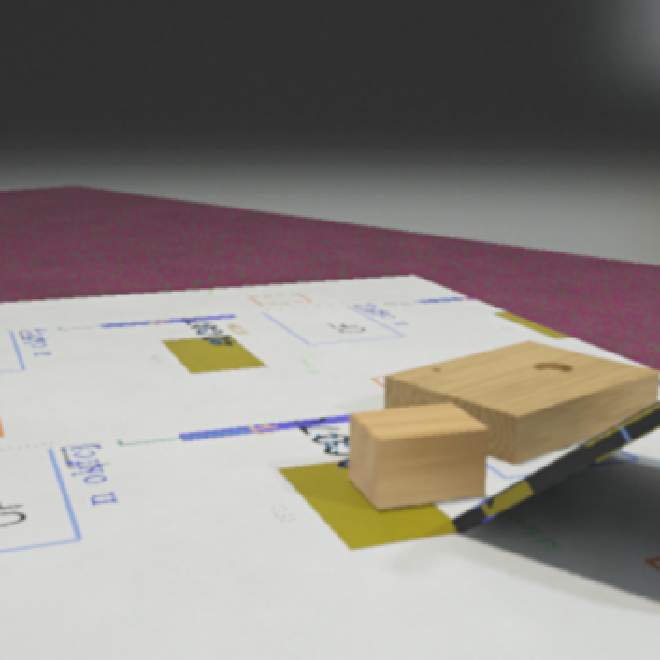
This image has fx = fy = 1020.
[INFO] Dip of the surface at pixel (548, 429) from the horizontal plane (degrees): 90
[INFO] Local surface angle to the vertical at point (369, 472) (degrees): 0
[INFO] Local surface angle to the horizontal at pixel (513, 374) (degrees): 0
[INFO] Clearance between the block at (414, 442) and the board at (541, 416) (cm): 1.9
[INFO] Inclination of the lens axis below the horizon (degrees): 13
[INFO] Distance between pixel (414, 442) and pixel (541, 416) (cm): 6.8
